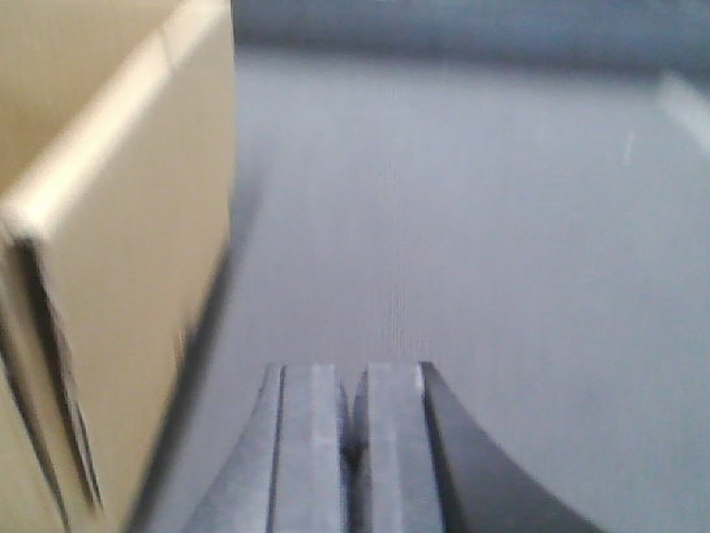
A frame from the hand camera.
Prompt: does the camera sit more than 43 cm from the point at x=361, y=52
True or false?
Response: true

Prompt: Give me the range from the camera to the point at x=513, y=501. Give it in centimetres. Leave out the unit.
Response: 7.5

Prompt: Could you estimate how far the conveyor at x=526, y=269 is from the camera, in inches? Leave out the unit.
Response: 21.1

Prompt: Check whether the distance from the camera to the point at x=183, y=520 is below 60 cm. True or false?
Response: true

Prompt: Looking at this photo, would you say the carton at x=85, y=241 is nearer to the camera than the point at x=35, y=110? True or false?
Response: true

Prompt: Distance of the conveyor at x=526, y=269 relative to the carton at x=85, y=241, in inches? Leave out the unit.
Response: 15.3

